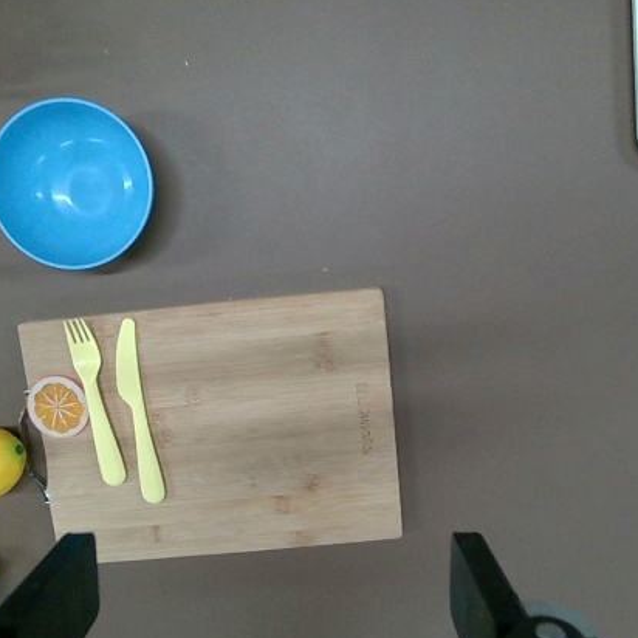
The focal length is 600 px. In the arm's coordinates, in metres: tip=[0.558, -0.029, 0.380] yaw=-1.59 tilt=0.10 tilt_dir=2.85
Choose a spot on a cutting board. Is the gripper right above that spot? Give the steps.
Cutting board: at (268, 391)
Going straight down, the gripper lands at: (312, 312)
Gap right in the picture ≈ -0.041 m
Gap up in the picture ≈ -0.072 m
Picture right, in the arm's axes = (cos(yaw), sin(yaw)) = (cos(-1.59), sin(-1.59)) = (-0.019, -1.000)
Picture up, in the arm's axes = (-sin(yaw), cos(yaw)) = (1.000, -0.019)
Move = gap right × picture right + gap up × picture up = -0.041 × (-0.019, -1.000) + (-0.072) × (1.000, -0.019) = (-0.071, 0.042) m
Target = tip + move = (0.558, -0.029) + (-0.071, 0.042) = (0.487, 0.013) m
Distance to move = √((-0.071)² + 0.042²) = 0.082 m
Lined up (within 0.02 m)? 0.082 ≥ 0.02, so no
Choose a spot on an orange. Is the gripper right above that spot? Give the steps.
Orange: at (54, 401)
Going straight down, the gripper lands at: (312, 312)
Gap right in the picture ≈ -0.236 m
Gap up in the picture ≈ -0.078 m
Picture right, in the arm's axes = (cos(yaw), sin(yaw)) = (cos(-1.59), sin(-1.59)) = (-0.019, -1.000)
Picture up, in the arm's axes = (-sin(yaw), cos(yaw)) = (1.000, -0.019)
Move = gap right × picture right + gap up × picture up = -0.236 × (-0.019, -1.000) + (-0.078) × (1.000, -0.019) = (-0.074, 0.237) m
Target = tip + move = (0.558, -0.029) + (-0.074, 0.237) = (0.484, 0.208) m
Distance to move = √((-0.074)² + 0.237²) = 0.248 m
Lined up (within 0.02 m)? 0.248 ≥ 0.02, so no
